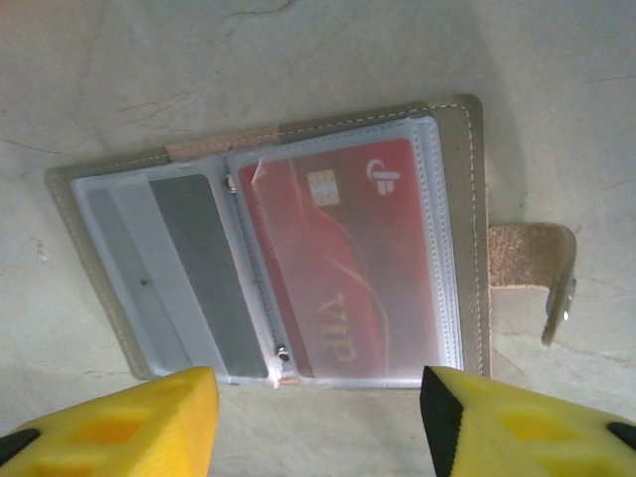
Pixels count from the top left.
- To stop the grey card at [190, 269] from being pushed sideways into the red credit card at [343, 258], which side of the grey card at [190, 269] should a stopper go on, right or left, as the camera sees it?
= right
- If the grey card at [190, 269] should be pushed away from the red credit card at [343, 258], do the fingers go on its right or left side in the camera image?
= right
